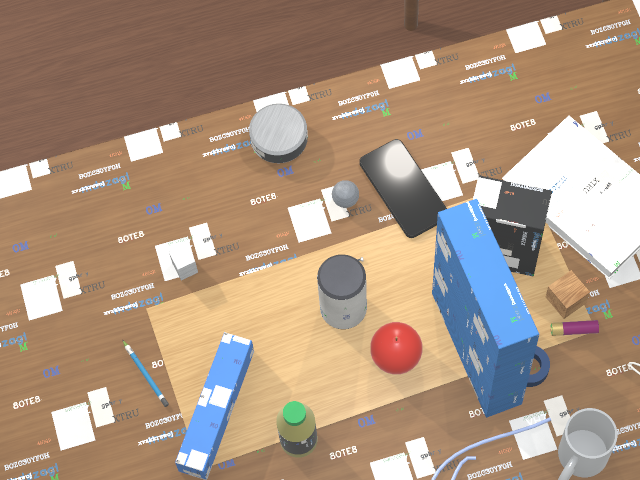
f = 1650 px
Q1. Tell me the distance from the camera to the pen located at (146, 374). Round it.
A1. 8 feet, roughly.

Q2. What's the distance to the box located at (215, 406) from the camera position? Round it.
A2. Close to 7 feet.

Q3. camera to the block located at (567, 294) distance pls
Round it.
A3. I'd estimate 7 feet.

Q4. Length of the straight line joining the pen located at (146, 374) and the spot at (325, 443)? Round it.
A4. Roughly 1 foot in a straight line.

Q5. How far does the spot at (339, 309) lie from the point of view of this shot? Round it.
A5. Somewhere near 7 feet.

